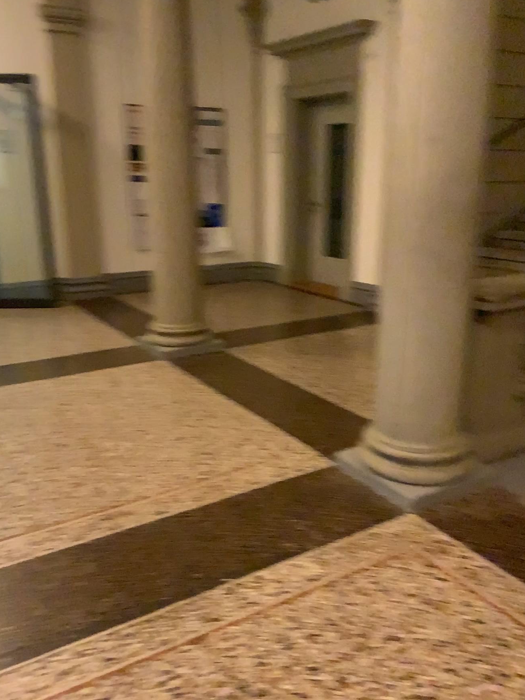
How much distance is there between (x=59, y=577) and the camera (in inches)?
92.4

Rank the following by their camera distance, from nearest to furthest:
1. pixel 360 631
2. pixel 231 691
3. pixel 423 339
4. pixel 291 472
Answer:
pixel 231 691
pixel 360 631
pixel 423 339
pixel 291 472

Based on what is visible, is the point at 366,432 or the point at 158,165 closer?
the point at 366,432

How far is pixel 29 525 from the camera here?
2.69 meters

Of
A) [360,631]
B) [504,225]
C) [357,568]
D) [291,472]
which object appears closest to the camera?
[360,631]

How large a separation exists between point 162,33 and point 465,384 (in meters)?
3.38

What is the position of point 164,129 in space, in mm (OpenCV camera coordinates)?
(-725, -1639, 4760)

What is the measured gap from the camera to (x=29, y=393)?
13.9 ft

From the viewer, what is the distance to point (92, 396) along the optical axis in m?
4.17

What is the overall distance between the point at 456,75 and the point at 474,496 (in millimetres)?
1747

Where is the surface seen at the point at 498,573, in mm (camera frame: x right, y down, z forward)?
(867, 824, 2340)

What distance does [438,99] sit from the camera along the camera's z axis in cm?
250

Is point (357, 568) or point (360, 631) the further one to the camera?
point (357, 568)

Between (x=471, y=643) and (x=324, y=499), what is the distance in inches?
38.7

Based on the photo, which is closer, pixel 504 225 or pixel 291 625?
pixel 291 625

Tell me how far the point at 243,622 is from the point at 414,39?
7.37ft

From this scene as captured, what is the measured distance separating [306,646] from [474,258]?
5.34 feet

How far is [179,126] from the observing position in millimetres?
4701

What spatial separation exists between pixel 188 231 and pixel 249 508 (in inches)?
106

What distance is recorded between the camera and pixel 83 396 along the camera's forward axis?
13.7 feet

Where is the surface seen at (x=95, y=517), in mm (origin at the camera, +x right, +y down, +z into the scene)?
(-717, 719, 2751)

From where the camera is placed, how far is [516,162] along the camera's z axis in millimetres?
2490

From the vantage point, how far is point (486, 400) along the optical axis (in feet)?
9.26
